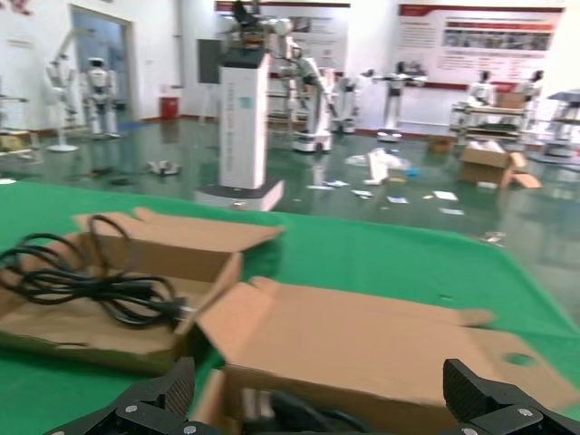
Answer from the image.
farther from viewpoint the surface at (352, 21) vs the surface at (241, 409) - The surface at (352, 21).
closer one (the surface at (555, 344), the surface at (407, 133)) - The surface at (555, 344).
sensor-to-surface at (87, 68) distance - 578 cm.
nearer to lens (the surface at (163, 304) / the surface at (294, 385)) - The surface at (294, 385).
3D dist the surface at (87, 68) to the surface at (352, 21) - 452 cm.
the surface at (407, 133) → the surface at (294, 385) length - 666 cm.
